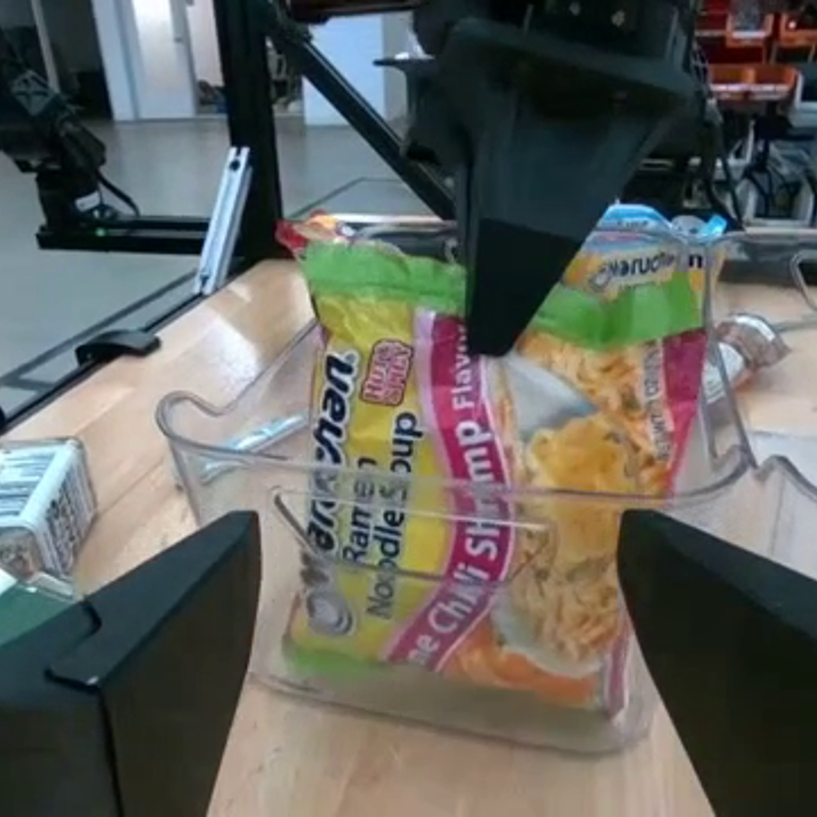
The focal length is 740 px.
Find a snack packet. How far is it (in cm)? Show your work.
Position in the image: (461, 586)
Endpoints: (315, 459), (671, 471)
Size in the image = sqrt((671 - 315)**2 + (471 - 459)**2) = 356 px
Physical size ~ 9.2 cm
Depth = focal length * physical size / size in the image = 740 * 9.2 / 356 = 19.1 cm
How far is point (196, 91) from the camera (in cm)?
522.0
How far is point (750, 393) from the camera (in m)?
0.43
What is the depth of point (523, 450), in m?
0.19
